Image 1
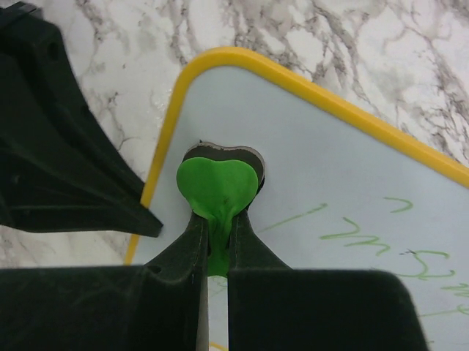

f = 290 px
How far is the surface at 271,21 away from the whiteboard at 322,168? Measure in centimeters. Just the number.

29.0

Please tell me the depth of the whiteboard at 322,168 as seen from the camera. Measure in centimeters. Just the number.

12.9

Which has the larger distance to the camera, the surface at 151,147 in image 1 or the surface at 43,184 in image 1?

surface at 151,147 in image 1

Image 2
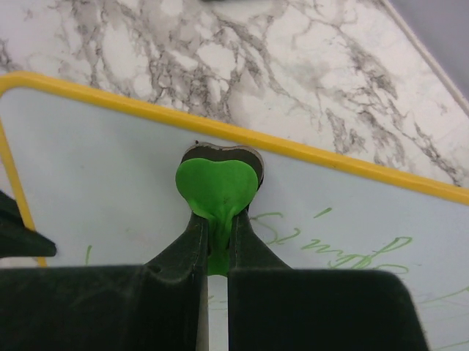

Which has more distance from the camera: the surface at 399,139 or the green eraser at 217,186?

surface at 399,139

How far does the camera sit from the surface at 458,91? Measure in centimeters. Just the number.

39.4

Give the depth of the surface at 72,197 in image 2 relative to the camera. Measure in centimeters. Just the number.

16.4

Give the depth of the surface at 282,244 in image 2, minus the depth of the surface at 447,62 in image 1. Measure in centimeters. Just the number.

-21.7

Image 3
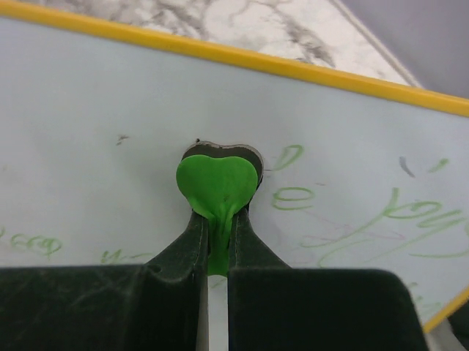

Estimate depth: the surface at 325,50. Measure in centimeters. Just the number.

40.0

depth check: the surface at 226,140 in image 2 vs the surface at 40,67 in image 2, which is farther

surface at 40,67 in image 2

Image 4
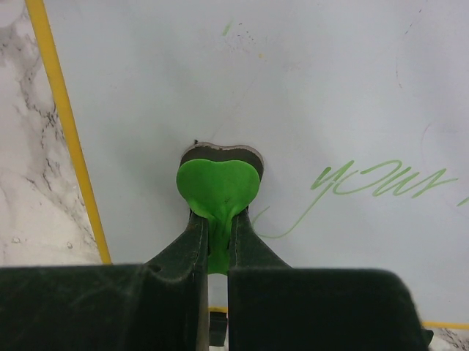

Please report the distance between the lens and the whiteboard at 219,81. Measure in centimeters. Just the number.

11.8

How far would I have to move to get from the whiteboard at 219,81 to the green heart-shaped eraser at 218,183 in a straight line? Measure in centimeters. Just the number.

4.2

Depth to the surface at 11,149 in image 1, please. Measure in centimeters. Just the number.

11.8

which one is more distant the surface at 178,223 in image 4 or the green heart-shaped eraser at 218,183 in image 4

surface at 178,223 in image 4

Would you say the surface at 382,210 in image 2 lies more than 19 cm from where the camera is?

No

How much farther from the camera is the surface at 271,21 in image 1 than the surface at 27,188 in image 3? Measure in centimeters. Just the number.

17.9

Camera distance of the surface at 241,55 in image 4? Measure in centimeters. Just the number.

11.2

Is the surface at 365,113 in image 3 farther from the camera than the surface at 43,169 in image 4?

No

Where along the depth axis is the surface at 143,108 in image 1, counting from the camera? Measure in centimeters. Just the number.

32.2

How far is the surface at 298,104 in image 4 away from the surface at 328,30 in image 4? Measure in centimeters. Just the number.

3.0

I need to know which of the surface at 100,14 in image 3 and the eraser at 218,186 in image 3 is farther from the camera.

surface at 100,14 in image 3

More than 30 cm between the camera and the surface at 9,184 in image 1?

No

